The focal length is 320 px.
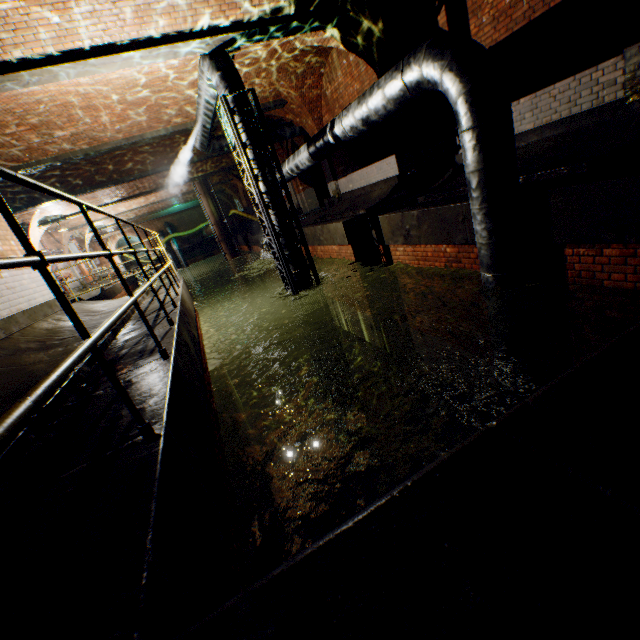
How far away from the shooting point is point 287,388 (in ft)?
38.5

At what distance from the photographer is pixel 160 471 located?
1320 millimetres

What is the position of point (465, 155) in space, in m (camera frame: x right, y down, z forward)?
(1.98, -2.23, 4.35)

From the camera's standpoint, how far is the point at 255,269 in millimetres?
26906

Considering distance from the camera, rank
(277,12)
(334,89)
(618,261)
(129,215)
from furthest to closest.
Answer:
(129,215) > (334,89) > (277,12) > (618,261)

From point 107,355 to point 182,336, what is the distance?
0.78 m

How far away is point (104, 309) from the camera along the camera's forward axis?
6500mm

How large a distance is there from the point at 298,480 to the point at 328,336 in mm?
3657

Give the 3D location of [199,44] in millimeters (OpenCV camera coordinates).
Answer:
(-2409, -5509, 6398)

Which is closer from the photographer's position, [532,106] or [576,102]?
[576,102]

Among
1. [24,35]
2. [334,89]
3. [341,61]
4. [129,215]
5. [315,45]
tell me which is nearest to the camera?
[24,35]

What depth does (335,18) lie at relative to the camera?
7219mm

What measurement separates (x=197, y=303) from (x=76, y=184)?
22.6m

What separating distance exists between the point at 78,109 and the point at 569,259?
1120 centimetres

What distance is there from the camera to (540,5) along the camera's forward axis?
16.7 feet

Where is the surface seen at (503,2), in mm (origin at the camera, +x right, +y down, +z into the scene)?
(3158, -5465, 5508)

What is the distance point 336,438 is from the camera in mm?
8578

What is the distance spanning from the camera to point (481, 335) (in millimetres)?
6141

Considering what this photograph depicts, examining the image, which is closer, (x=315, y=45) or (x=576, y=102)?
(x=576, y=102)

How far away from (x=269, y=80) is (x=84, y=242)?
2426 cm

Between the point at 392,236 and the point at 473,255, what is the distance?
2.17 m

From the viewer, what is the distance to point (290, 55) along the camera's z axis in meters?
9.33

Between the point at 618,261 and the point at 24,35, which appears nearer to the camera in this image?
the point at 618,261
